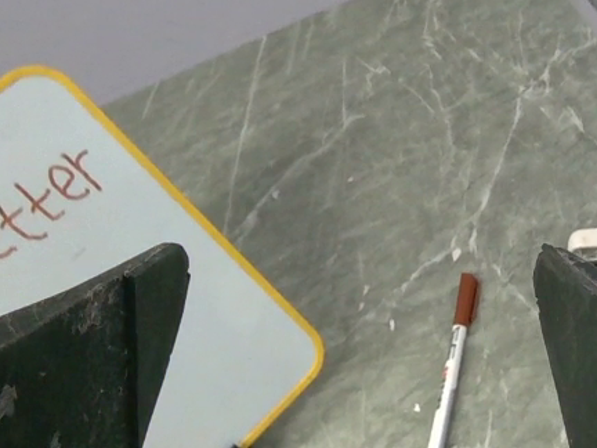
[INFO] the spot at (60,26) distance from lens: 713 millimeters
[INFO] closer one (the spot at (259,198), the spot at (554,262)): The spot at (554,262)
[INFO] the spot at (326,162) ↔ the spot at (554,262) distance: 462 millimeters
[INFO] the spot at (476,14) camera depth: 607 millimeters
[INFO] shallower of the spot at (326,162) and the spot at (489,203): The spot at (489,203)
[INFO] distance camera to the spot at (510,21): 581 millimeters
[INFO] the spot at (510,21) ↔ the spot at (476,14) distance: 41 millimeters
